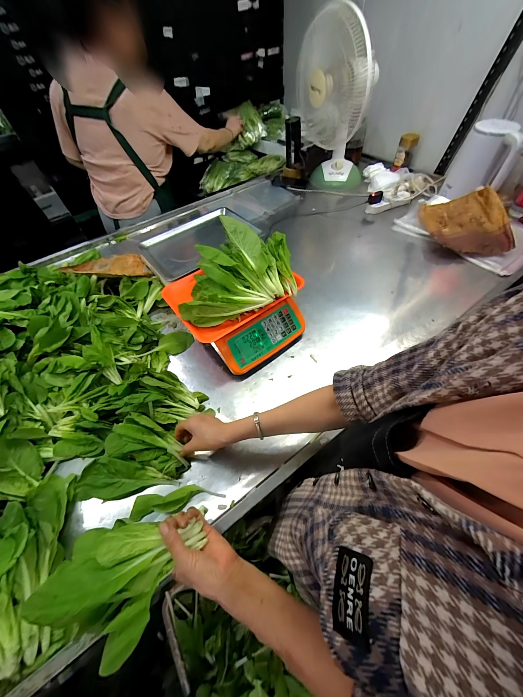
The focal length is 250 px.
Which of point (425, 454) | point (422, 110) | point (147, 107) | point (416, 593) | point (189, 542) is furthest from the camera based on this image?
point (422, 110)

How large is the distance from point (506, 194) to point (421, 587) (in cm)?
126.1

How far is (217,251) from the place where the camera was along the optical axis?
0.55m

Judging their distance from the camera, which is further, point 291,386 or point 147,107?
point 147,107

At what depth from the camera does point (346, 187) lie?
111.5cm

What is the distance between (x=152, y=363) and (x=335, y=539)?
55.5 cm

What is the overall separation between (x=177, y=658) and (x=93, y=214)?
1964 millimetres

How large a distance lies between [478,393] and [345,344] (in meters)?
0.49

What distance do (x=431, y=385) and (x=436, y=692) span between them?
18.8 centimetres

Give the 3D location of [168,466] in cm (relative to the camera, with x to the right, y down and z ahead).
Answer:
(-17.7, 22.6, 47.5)

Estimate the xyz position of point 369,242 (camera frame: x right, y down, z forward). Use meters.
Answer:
(0.449, -0.444, 1.037)

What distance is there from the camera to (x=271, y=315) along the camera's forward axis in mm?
615

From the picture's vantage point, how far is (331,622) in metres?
0.18

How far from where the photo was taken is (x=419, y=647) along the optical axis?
0.455 ft

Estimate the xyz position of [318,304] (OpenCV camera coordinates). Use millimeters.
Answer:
(167, -127, 727)

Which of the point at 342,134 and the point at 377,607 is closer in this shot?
the point at 377,607

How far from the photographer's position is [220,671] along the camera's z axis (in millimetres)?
649

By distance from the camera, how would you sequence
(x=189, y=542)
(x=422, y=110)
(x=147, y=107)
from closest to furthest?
(x=189, y=542) < (x=147, y=107) < (x=422, y=110)

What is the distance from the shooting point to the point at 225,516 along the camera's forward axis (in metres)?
0.43

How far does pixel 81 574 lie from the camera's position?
300 mm

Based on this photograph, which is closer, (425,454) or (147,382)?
(425,454)

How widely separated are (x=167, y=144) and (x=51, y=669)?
4.679 feet

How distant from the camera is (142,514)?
17.65 inches
